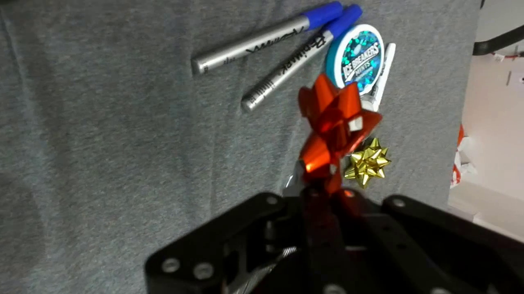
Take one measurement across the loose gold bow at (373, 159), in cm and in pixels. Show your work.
Physical span ≈ 6.6 cm
Opposite edges: (353, 179), (386, 147)
Span in pixels = √((386 − 353)² + (179 − 147)²) = 46 px
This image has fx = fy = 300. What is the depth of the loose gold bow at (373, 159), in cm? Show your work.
Depth = focal length × physical span / span in pixels = 300 × 6.6 / 46 = 43.0 cm
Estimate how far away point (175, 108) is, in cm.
25.8
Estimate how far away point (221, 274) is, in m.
0.087
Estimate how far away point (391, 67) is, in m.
0.409
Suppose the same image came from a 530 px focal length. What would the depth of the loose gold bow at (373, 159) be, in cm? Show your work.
Depth = focal length × physical span / span in pixels = 530 × 6.6 / 46 = 76.0 cm
